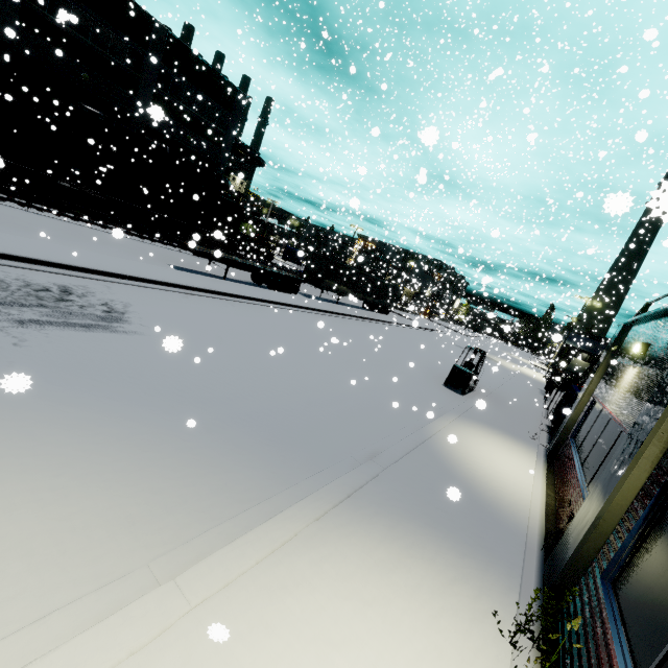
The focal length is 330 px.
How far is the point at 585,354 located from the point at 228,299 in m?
72.4

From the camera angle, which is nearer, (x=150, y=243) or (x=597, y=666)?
(x=597, y=666)

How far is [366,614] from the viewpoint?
351cm

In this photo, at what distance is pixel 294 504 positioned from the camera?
4.55m

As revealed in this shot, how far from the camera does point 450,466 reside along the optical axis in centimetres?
761

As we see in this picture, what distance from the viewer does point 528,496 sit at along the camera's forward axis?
7.70 m

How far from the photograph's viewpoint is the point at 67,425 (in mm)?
4766

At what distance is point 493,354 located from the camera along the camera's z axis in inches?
1857

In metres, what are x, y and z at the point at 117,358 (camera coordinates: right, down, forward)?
(-4.56, 0.52, 7.04)

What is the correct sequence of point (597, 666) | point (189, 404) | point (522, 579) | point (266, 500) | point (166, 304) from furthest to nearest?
point (166, 304), point (189, 404), point (522, 579), point (266, 500), point (597, 666)

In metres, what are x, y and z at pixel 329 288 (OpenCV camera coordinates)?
(-0.42, -4.10, 30.16)

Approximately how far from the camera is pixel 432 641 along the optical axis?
350 centimetres

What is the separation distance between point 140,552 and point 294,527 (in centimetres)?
168

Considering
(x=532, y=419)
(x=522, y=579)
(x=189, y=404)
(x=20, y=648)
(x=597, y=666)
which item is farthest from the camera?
(x=532, y=419)

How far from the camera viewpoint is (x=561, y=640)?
4289 mm

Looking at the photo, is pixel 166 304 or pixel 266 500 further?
pixel 166 304

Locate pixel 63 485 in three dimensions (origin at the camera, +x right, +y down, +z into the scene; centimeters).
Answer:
(-314, 176, 387)

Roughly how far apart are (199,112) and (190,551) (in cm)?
3638

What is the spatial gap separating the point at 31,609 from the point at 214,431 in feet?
10.7

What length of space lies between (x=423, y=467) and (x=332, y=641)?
4.37 meters

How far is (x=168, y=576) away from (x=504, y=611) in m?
4.08

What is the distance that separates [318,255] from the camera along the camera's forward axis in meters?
29.5

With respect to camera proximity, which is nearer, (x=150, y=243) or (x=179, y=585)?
(x=179, y=585)
